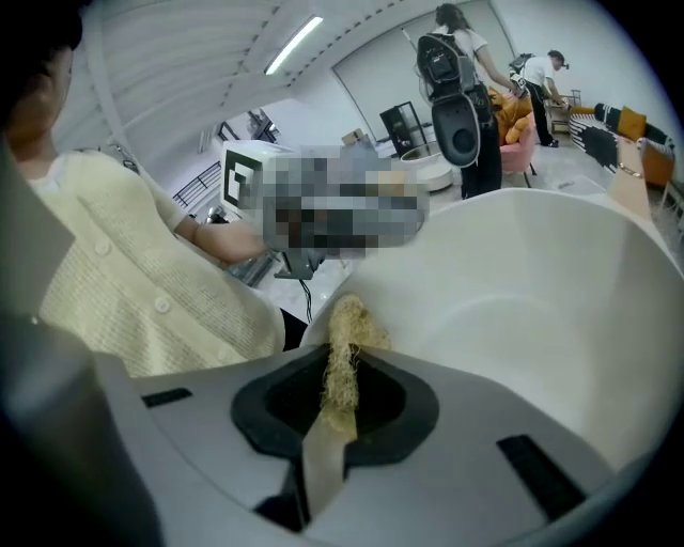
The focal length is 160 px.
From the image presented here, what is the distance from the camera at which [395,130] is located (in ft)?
8.215

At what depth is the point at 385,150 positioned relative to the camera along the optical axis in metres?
3.296

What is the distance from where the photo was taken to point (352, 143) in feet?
10.193

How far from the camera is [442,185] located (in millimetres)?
1490

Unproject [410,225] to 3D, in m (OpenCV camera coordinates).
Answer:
(0.058, -0.034, 0.126)

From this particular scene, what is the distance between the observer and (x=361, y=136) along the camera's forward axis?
10.172 feet

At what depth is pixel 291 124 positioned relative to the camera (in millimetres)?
3442

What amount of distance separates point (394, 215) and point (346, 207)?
4.0 centimetres

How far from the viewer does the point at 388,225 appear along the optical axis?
127 mm

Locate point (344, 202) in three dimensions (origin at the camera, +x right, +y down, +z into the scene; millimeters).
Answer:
(3, -52, 124)

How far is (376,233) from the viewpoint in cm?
12.9

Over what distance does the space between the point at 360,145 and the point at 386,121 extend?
0.759m
